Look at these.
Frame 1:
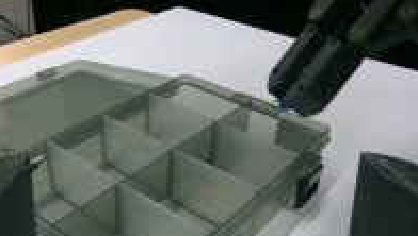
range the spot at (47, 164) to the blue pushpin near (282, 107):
0.153 m
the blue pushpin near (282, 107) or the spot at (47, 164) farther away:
The spot at (47, 164)
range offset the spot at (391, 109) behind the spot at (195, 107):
0.087 m
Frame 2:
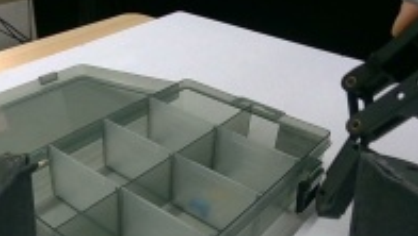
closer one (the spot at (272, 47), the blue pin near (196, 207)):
The blue pin near (196, 207)
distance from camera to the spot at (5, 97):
0.421 m
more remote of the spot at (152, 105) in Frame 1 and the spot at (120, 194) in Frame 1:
The spot at (152, 105) in Frame 1
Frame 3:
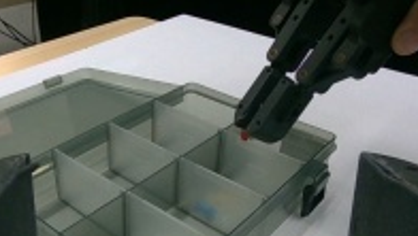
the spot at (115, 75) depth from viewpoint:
0.492 m
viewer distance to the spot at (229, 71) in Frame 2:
0.523 m
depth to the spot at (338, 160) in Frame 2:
0.244 m
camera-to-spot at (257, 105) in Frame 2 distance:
0.368 m
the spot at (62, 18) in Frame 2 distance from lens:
1.493 m
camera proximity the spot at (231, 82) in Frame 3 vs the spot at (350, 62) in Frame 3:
The spot at (350, 62) in Frame 3
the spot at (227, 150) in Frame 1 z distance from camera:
0.328 m
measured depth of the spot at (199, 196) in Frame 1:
0.292 m
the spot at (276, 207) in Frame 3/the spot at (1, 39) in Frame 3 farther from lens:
The spot at (1, 39) in Frame 3
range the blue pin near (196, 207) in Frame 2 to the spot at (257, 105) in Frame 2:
0.107 m
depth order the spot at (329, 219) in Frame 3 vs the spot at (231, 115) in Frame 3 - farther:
The spot at (231, 115) in Frame 3
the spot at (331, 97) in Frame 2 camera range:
0.483 m
